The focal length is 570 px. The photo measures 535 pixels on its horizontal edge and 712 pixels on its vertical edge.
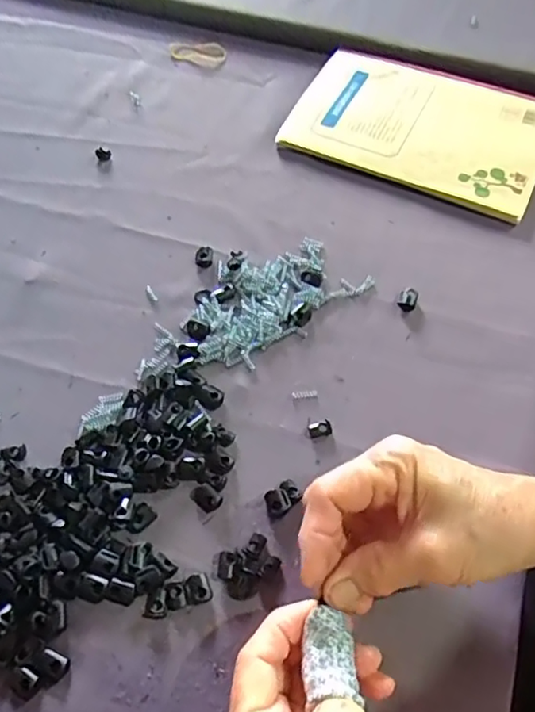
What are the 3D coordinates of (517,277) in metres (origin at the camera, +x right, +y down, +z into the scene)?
(0.182, -0.057, 0.414)

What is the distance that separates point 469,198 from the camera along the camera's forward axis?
17.61 inches

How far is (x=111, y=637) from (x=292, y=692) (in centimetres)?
9.8

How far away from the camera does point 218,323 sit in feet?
1.269

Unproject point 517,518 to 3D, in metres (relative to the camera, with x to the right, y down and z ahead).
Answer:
(0.107, 0.070, 0.244)

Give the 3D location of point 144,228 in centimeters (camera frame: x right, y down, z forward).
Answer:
(-9.6, -9.9, 44.4)

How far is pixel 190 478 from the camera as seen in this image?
0.335 m

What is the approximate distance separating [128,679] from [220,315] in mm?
219

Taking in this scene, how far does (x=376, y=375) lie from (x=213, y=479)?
125 millimetres

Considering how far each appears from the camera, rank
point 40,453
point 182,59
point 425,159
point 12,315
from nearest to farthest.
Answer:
point 40,453
point 12,315
point 425,159
point 182,59

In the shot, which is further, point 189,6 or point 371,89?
point 189,6

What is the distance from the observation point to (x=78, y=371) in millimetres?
375

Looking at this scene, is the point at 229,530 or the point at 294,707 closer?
the point at 294,707

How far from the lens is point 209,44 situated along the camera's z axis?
22.43 inches

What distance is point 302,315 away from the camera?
39.1 cm

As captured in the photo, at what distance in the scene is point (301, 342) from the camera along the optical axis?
38.5cm

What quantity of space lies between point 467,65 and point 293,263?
26.9cm

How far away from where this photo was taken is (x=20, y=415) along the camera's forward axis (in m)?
0.358

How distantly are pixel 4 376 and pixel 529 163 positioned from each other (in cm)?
42.4

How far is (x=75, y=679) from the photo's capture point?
0.924ft

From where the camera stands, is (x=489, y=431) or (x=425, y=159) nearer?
(x=489, y=431)

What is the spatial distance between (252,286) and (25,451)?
0.183 metres

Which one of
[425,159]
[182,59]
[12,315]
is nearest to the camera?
[12,315]
